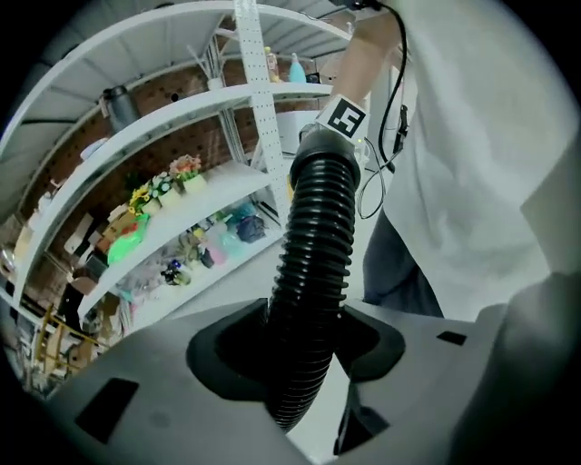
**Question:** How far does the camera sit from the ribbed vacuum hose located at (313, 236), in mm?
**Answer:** Roughly 92 millimetres

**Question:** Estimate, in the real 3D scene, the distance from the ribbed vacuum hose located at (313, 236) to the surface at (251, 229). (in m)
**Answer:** Roughly 0.888 metres

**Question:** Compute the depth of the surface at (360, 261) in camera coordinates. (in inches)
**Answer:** Roughly 36.5 inches

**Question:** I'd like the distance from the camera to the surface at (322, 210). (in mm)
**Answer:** Roughly 96 millimetres

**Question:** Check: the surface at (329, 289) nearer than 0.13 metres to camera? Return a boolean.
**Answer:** True

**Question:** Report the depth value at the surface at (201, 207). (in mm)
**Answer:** Roughly 562 millimetres

